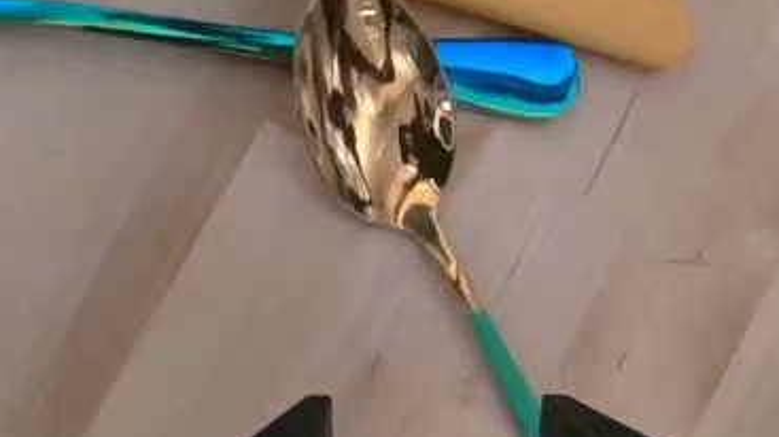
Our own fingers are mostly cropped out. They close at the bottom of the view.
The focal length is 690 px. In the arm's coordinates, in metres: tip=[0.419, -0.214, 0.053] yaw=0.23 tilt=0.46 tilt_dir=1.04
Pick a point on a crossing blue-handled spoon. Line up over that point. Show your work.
Crossing blue-handled spoon: at (510, 68)
Spot straight below the gripper: (346, 389)
Gap right in the image ~ 0.037 m
Gap up in the image ~ 0.076 m
Image right, in the arm's axes = (cos(yaw), sin(yaw)) = (cos(0.23), sin(0.23)) = (0.974, 0.228)
Image up, in the arm's axes = (-sin(yaw), cos(yaw)) = (-0.228, 0.974)
Move = gap right * image right + gap up * image up = 0.037 * (0.974, 0.228) + 0.076 * (-0.228, 0.974) = (0.019, 0.082) m
Goal = tip + move = (0.419, -0.214) + (0.019, 0.082) = (0.438, -0.132) m
Length of the move = sqrt(0.019**2 + 0.082**2) = 0.084 m
Already lined up (within 0.02 m)? 0.084 >= 0.02, so no
